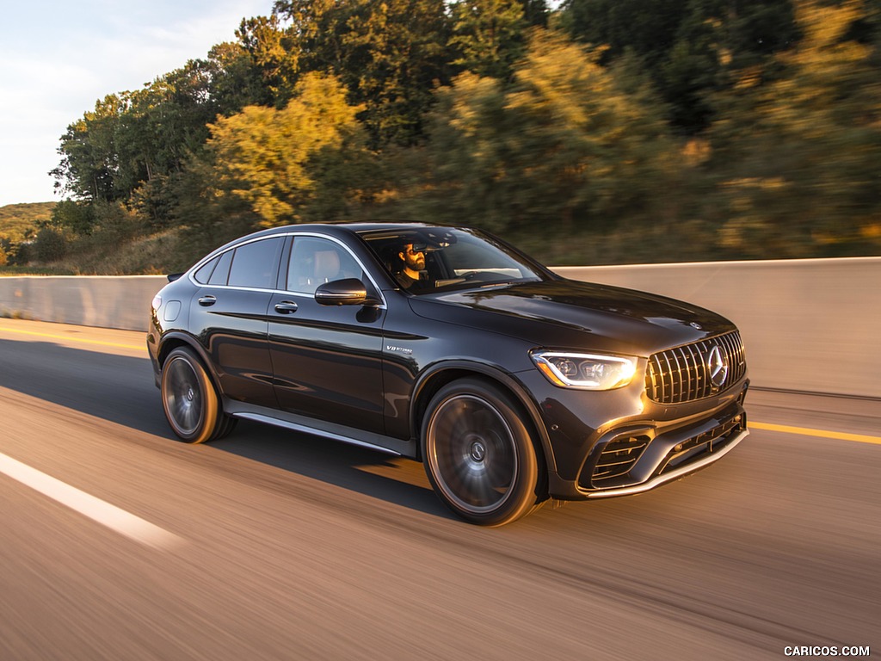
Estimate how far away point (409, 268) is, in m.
4.863
